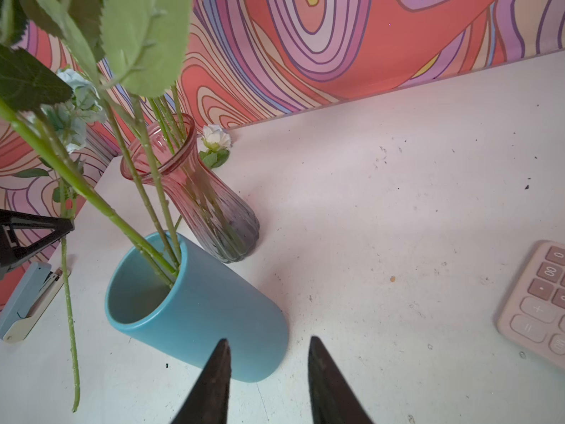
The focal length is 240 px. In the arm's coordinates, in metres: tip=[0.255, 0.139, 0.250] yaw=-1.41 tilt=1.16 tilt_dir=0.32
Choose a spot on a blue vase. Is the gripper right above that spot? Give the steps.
Blue vase: at (212, 307)
Where the gripper would land: (336, 395)
Gap right in the picture ≈ -0.068 m
Gap up in the picture ≈ 0.042 m
Picture right, in the arm's axes = (cos(yaw), sin(yaw)) = (cos(-1.41), sin(-1.41)) = (0.160, -0.987)
Picture up, in the arm's axes = (-sin(yaw), cos(yaw)) = (0.987, 0.160)
Move = gap right · picture right + gap up · picture up = -0.068 · (0.160, -0.987) + 0.042 · (0.987, 0.160) = (0.031, 0.074) m
Goal = tip + move = (0.255, 0.139) + (0.031, 0.074) = (0.286, 0.213) m
Length of the move = √(0.031² + 0.074²) = 0.080 m
Lined up (within 0.02 m)? 0.080 ≥ 0.02, so no
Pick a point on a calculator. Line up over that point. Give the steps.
Calculator: at (546, 314)
Where the gripper would land: (336, 395)
Gap right in the picture ≈ 0.214 m
Gap up in the picture ≈ 0.057 m
Picture right, in the arm's axes = (cos(yaw), sin(yaw)) = (cos(-1.41), sin(-1.41)) = (0.160, -0.987)
Picture up, in the arm's axes = (-sin(yaw), cos(yaw)) = (0.987, 0.160)
Move = gap right · picture right + gap up · picture up = 0.214 · (0.160, -0.987) + 0.057 · (0.987, 0.160) = (0.090, -0.202) m
Goal = tip + move = (0.255, 0.139) + (0.090, -0.202) = (0.345, -0.063) m
Length of the move = √(0.090² + (-0.202)²) = 0.221 m
Already lined up (within 0.02 m)? 0.221 ≥ 0.02, so no
